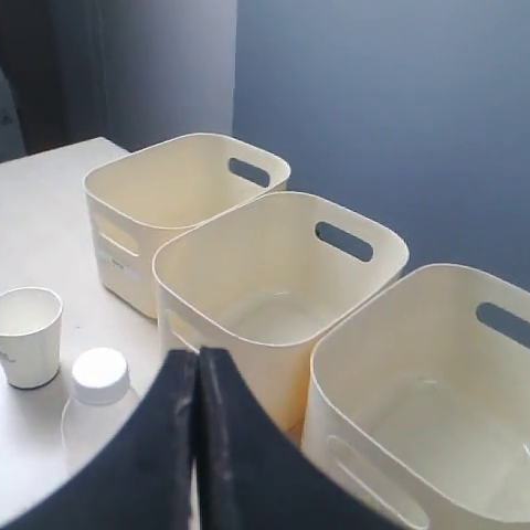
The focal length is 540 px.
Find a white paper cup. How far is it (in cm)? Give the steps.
Pixel: (22, 319)
Opposite edges: (22, 288), (22, 389)
Size in the image = 389 - 288 = 101 px
Physical size ~ 10.0 cm
Depth = focal length * physical size / size in the image = 540 * 10.0 / 101 = 53.5 cm
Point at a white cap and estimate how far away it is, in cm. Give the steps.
Pixel: (98, 372)
Opposite edges: (97, 348), (103, 405)
Size in the image = sqrt((103 - 97)**2 + (405 - 348)**2) = 57 px
Physical size ~ 4.2 cm
Depth = focal length * physical size / size in the image = 540 * 4.2 / 57 = 39.8 cm
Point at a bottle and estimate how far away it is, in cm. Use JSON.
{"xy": [104, 400], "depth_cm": 37.1}
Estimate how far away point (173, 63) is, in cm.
139.5
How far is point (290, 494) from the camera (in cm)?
6.6
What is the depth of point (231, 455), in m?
0.076
